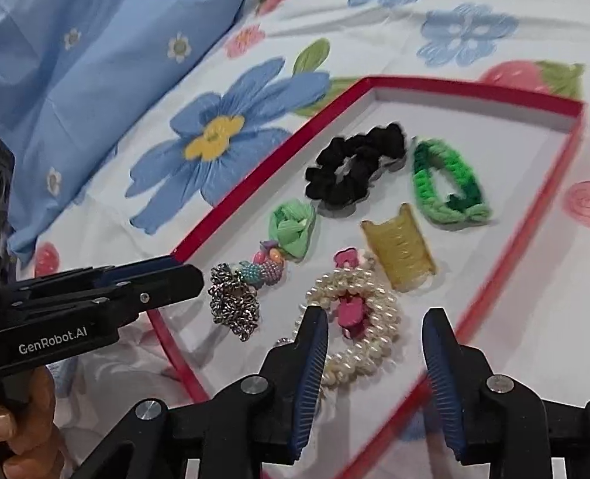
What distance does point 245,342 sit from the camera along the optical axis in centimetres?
21.9

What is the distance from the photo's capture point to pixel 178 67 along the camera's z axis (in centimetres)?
56.4

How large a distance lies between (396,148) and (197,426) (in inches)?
8.81

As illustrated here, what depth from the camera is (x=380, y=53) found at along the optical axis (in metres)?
0.358

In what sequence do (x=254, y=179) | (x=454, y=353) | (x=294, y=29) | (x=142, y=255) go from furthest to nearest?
(x=294, y=29) → (x=142, y=255) → (x=254, y=179) → (x=454, y=353)

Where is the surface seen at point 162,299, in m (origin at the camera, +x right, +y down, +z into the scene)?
(-0.070, 0.031, 0.178)

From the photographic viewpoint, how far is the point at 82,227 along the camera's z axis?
1.451 ft

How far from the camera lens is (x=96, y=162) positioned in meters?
0.543

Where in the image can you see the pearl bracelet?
(362,320)

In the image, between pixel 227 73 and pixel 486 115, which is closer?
pixel 486 115

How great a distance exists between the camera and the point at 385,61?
1.145ft

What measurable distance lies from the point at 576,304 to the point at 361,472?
0.416 ft

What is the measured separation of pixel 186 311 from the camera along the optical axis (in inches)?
10.28

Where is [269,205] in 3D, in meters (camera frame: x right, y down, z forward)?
(-0.021, -0.027, 0.291)

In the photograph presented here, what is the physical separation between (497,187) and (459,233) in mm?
43

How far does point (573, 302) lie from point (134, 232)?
1.232 ft

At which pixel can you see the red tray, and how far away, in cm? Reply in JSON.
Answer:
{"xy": [518, 159], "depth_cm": 20.0}

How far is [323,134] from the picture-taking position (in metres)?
0.313

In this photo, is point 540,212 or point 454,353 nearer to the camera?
point 454,353
